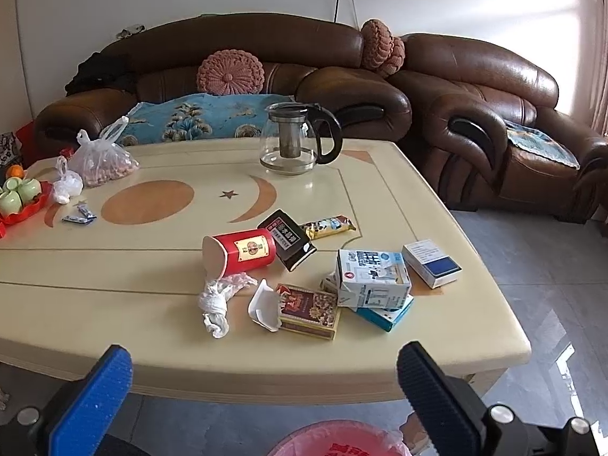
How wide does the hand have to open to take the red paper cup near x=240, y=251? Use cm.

5.3 cm.

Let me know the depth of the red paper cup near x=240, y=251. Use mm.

422 mm.

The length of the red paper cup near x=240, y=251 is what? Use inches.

4.0 in.

